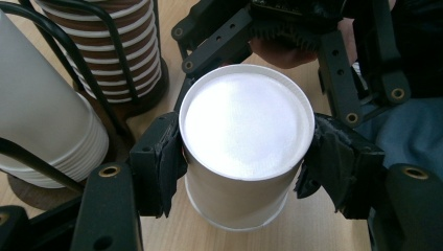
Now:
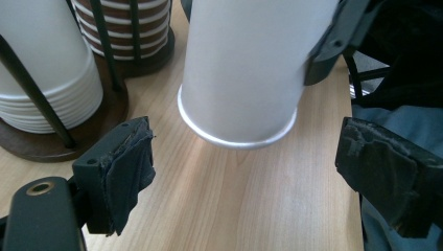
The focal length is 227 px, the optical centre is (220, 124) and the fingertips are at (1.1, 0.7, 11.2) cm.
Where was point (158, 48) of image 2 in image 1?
[153, 84]
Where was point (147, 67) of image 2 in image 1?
[146, 103]
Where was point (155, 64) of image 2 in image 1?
[152, 99]
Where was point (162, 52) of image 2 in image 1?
[158, 86]
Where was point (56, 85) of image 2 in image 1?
[65, 152]
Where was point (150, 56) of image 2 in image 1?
[147, 93]
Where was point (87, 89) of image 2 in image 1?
[93, 143]
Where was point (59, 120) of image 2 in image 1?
[69, 178]
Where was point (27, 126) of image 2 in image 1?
[48, 184]
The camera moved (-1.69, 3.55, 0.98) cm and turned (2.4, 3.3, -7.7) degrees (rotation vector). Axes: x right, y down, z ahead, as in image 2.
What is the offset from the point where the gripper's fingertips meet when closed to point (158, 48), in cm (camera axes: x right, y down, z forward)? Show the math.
Same point in image 1: (153, 84)
Lens distortion: small
Corrected for the turn = (153, 84) rotated by (-2.4, -3.3, 7.7) degrees = (145, 84)
Shift in y = 84 − 48 = 36 px
Pixels from centre = 84 − 124 = -40 px
Depth = (focal length × move down − pixels from centre × move ahead) / shift = (227 × 3.55 − (-40) × 0.98) / 36 = (805.85 − (-39.2)) / 36 = 845.05 / 36 = 23.5 cm
Right of the camera = (x − centre x) × depth / focal length = (158 − 220) × 23.5 / 227 = -6.4 cm
Down from the camera = (y − centre y) × depth / focal length = (48 − 124) × 23.5 / 227 = -7.9 cm
Offset = (right, down, depth) − fingertips = (-6.4, -7.9, 23.5) − (1.1, 0.7, 11.2) = (-7.5, -8.6, 12.3) cm
Would closing now pinch that exact spot? no
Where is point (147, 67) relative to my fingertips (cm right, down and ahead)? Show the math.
Same point in image 1: (146, 103)
Lens distortion: small
Corrected for the turn = (146, 103) rotated by (-2.4, -3.3, 7.7) degrees = (135, 101)
Shift in y = 101 − 67 = 34 px
Pixels from centre = 101 − 124 = -23 px
Depth = (focal length × move down − pixels from centre × move ahead) / shift = (227 × 3.55 − (-23) × 0.98) / 34 = (805.85 − (-22.54)) / 34 = 828.39 / 34 = 24.4 cm
Right of the camera = (x − centre x) × depth / focal length = (147 − 220) × 24.4 / 227 = -7.8 cm
Down from the camera = (y − centre y) × depth / focal length = (67 − 124) × 24.4 / 227 = -6.1 cm
Offset = (right, down, depth) − fingertips = (-7.8, -6.1, 24.4) − (1.1, 0.7, 11.2) = (-8.9, -6.8, 13.2) cm
Would closing now pinch that exact spot? no
